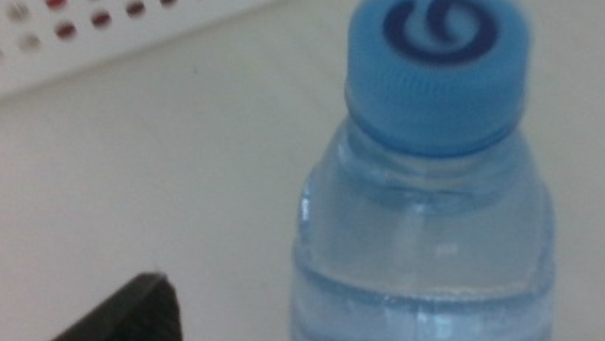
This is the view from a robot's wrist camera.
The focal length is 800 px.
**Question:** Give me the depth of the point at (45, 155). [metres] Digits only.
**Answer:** 0.35

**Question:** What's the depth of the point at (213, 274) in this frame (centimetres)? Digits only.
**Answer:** 31

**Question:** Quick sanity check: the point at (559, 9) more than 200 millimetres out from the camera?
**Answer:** yes

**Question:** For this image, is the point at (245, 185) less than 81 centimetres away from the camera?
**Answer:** yes

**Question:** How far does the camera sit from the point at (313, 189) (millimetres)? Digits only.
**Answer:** 331

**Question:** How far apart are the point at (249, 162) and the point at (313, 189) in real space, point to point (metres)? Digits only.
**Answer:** 0.03

